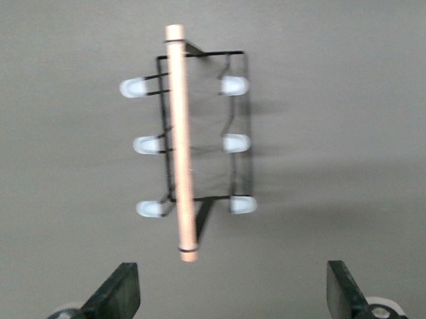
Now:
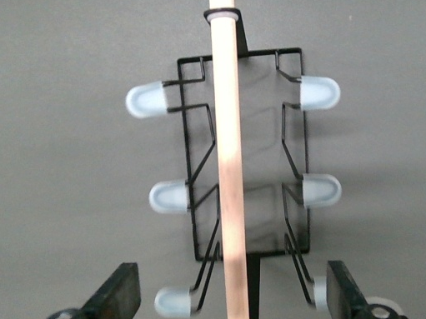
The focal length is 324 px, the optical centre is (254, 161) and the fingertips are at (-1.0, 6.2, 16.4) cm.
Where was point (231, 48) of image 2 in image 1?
[180, 69]
